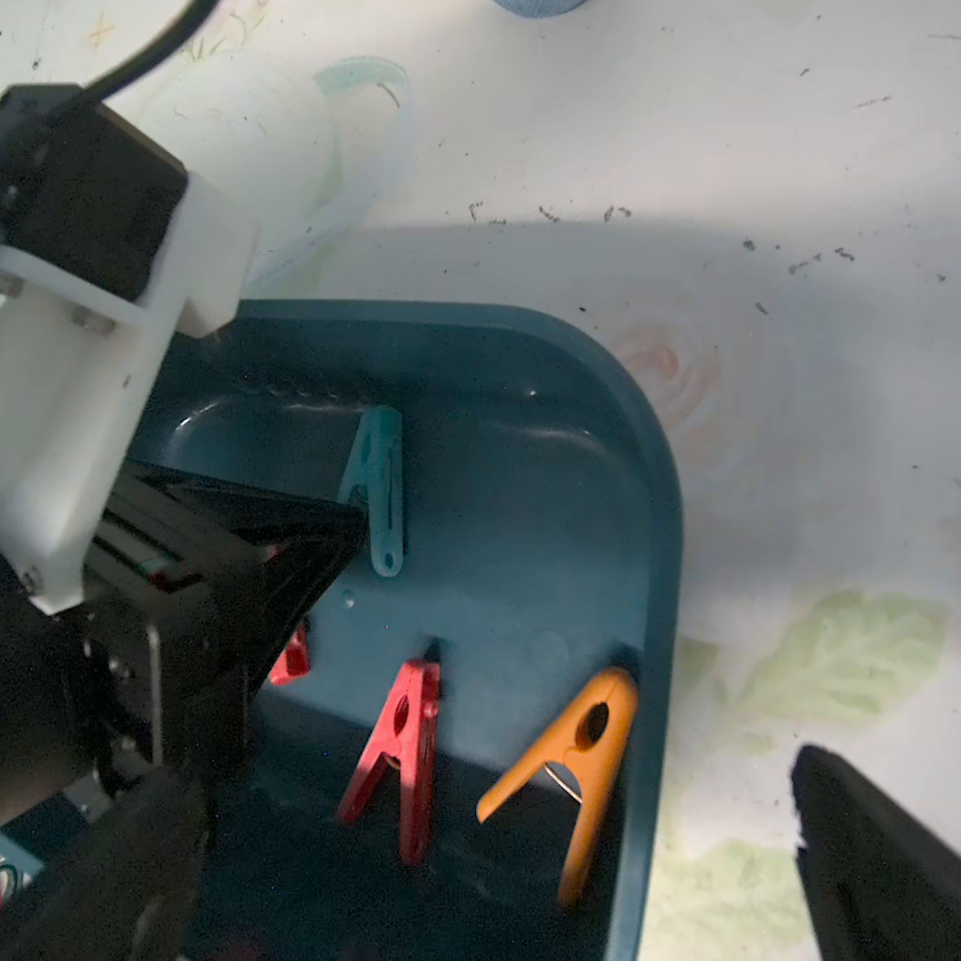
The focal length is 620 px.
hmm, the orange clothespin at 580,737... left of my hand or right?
right

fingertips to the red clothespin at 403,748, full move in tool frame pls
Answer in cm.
left 2.5cm, down 8.4cm, forward 7.2cm

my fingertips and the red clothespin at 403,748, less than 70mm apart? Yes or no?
no

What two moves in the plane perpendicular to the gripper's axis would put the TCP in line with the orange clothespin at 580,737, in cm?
right 2.8cm, down 6.4cm

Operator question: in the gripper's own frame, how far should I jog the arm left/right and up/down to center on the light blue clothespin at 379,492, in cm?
left 3.7cm, down 2.9cm

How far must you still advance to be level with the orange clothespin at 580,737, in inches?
roughly 2.3in

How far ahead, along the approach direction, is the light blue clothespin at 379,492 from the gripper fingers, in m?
roughly 0.126m

